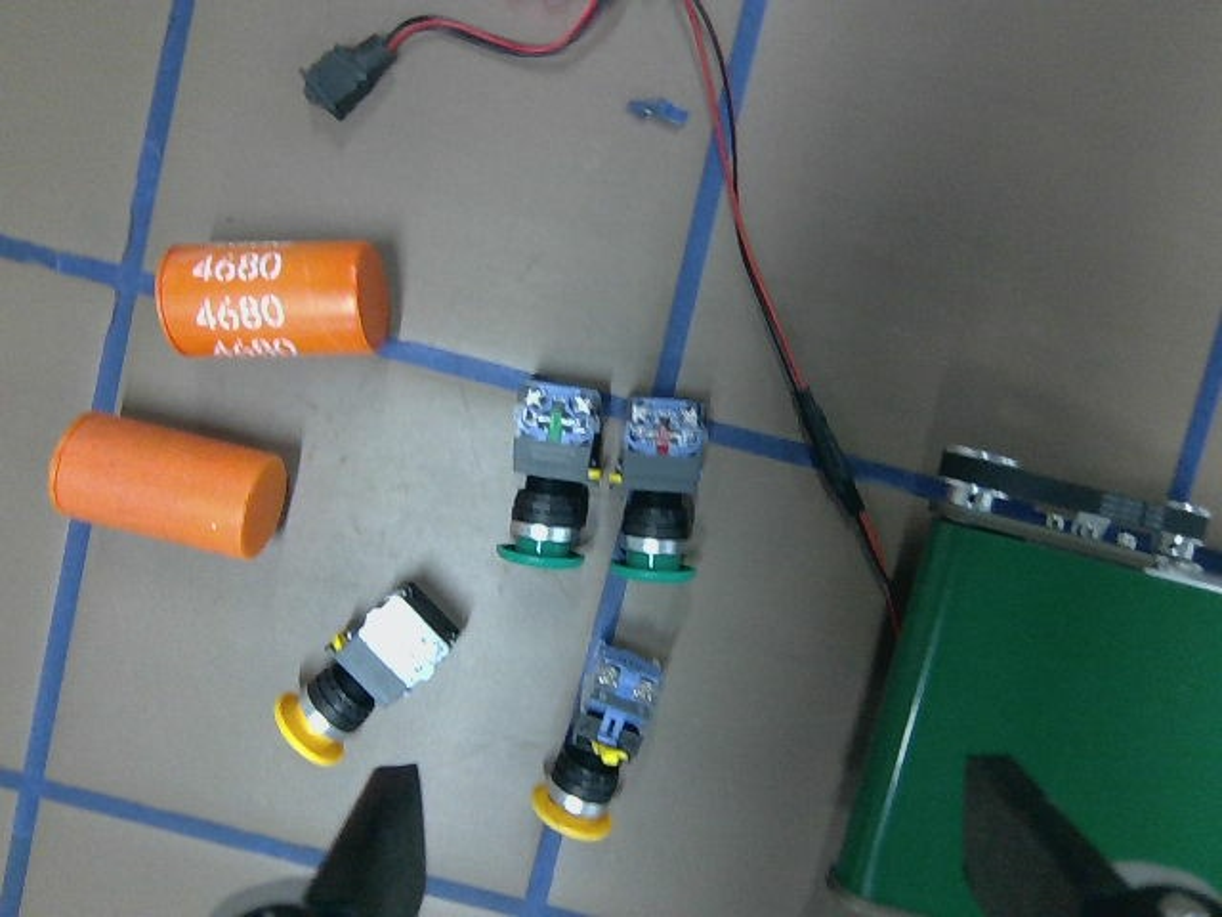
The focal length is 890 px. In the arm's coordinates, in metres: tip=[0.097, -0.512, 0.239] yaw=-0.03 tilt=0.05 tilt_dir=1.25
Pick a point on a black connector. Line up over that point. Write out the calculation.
Black connector: pixel (340, 77)
Going straight down, the gripper lands at: (642, 566)
Error right in the picture ≈ -0.122 m
Error up in the picture ≈ 0.208 m
Picture right, in the arm's axes = (cos(yaw), sin(yaw)) = (cos(-0.03), sin(-0.03)) = (1.000, -0.030)
Picture up, in the arm's axes = (-sin(yaw), cos(yaw)) = (0.030, 1.000)
Move = error right · picture right + error up · picture up = -0.122 · (1.000, -0.030) + 0.208 · (0.030, 1.000) = (-0.116, 0.212) m
Target = tip + move = (0.097, -0.512) + (-0.116, 0.212) = (-0.019, -0.300) m
Distance to move = √((-0.116)² + 0.212²) = 0.242 m
Lined up already (within 0.02 m)? 0.242 ≥ 0.02, so no
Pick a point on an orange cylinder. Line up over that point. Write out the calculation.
Orange cylinder: pixel (210, 495)
Going straight down, the gripper lands at: (642, 566)
Error right in the picture ≈ -0.175 m
Error up in the picture ≈ 0.035 m
Picture right, in the arm's axes = (cos(yaw), sin(yaw)) = (cos(-0.03), sin(-0.03)) = (1.000, -0.030)
Picture up, in the arm's axes = (-sin(yaw), cos(yaw)) = (0.030, 1.000)
Move = error right · picture right + error up · picture up = -0.175 · (1.000, -0.030) + 0.035 · (0.030, 1.000) = (-0.174, 0.040) m
Target = tip + move = (0.097, -0.512) + (-0.174, 0.040) = (-0.077, -0.472) m
Distance to move = √((-0.174)² + 0.040²) = 0.179 m
Lined up already (within 0.02 m)? 0.179 ≥ 0.02, so no
